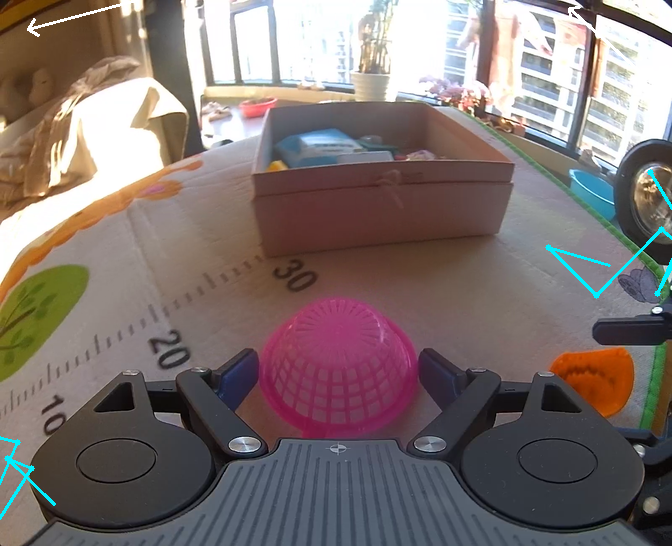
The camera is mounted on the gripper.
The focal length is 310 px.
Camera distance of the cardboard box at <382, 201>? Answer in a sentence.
The camera is 21.1 centimetres from the cardboard box at <382, 201>.
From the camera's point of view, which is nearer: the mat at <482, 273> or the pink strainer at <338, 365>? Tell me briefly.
The pink strainer, by the look of it.
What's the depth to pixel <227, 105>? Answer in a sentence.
Its depth is about 286.7 centimetres.
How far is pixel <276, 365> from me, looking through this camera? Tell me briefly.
About 13.2 centimetres from the camera.
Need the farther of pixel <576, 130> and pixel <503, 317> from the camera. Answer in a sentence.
That's pixel <576, 130>.
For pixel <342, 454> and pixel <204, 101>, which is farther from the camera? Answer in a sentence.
Pixel <204, 101> is the more distant one.
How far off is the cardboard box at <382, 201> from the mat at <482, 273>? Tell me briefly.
roughly 9.2 centimetres
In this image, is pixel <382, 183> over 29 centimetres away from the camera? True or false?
False.
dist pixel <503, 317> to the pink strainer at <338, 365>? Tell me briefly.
roughly 12.8 centimetres
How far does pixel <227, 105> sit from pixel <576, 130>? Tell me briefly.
About 318.2 centimetres, straight-line.
